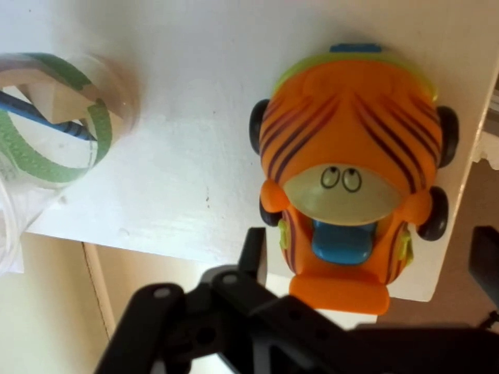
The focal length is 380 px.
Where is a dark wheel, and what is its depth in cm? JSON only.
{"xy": [432, 230], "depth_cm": 19.2}
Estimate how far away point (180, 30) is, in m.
0.196
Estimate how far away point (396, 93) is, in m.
0.145
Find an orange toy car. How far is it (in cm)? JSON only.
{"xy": [355, 138], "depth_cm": 14.5}
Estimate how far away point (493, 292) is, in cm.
14.2
